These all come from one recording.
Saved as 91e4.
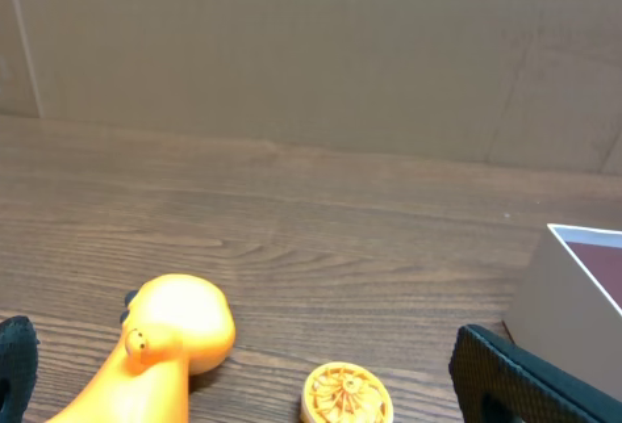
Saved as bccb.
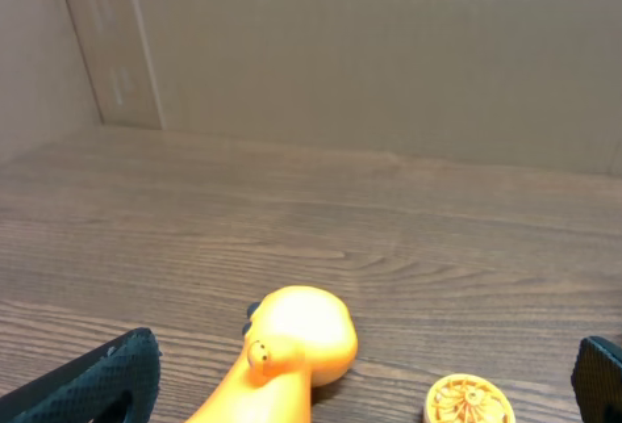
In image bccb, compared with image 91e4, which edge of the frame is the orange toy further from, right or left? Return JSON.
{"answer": "left"}

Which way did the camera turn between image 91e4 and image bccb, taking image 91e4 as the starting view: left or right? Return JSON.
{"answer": "left"}

